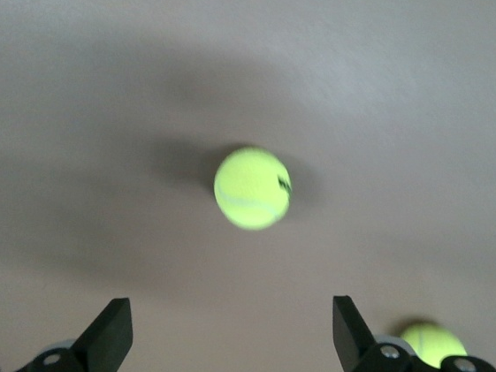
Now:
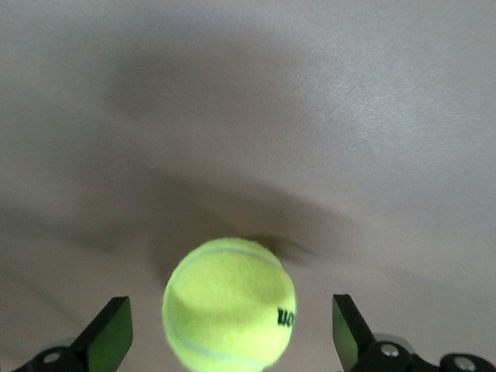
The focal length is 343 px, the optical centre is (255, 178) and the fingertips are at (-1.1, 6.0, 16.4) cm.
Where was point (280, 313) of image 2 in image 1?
[281, 178]
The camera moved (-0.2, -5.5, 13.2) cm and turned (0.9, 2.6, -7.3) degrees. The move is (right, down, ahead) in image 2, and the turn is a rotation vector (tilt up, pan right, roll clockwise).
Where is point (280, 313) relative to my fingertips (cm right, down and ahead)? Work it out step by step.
Same point in image 1: (281, 178)
Lens distortion: small
Corrected for the turn = (281, 178) rotated by (-0.9, -2.6, 7.3) degrees = (265, 186)
Parallax in y = 186 − 313 = -127 px
Pixels from centre = 186 − 178 = 8 px
Depth = (focal length × move down − pixels from centre × move ahead) ÷ parallax = (343 × (-5.5) − 8 × 13.2) ÷ (-127) = (-1886.5 − 105.6) ÷ (-127) = -1992.1 ÷ (-127) = 15.7 cm
Right of the camera = (x − centre x) × depth ÷ focal length = (280 − 255) × 15.7 ÷ 343 = 1.1 cm
Down from the camera = (y − centre y) × depth ÷ focal length = (313 − 178) × 15.7 ÷ 343 = 6.2 cm
Offset = (right, down, depth) − fingertips = (1.1, 6.2, 15.7) − (-1.1, 6.0, 16.4) = (2.2, 0.2, -0.7) cm
Between the fingers? maybe
